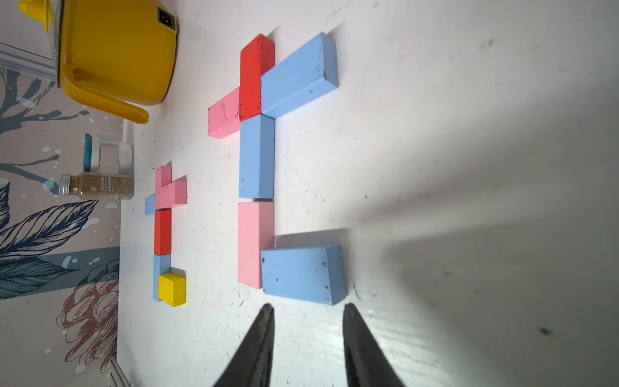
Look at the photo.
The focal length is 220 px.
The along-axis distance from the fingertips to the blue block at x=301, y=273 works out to 3 cm.
